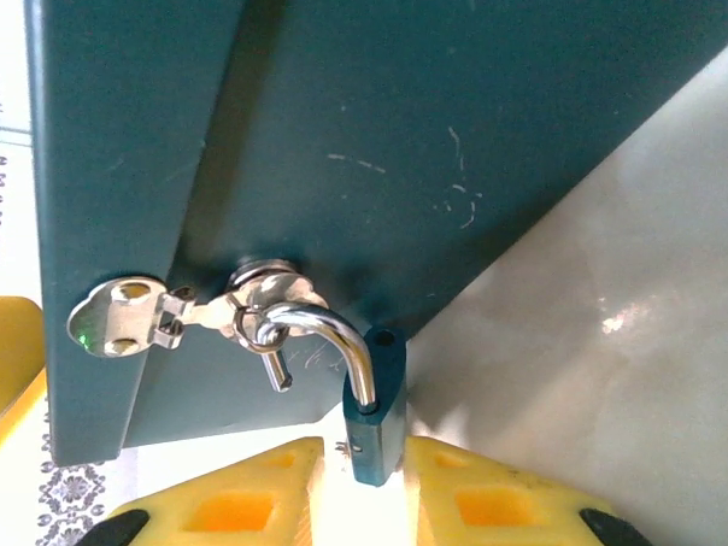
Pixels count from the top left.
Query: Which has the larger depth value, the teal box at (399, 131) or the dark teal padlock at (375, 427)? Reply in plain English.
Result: The dark teal padlock, it's more distant.
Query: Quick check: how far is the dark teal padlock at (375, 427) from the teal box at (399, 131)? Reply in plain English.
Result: It comes to 5.2cm.
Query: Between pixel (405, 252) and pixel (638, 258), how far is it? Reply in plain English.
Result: Close to 3.5cm.
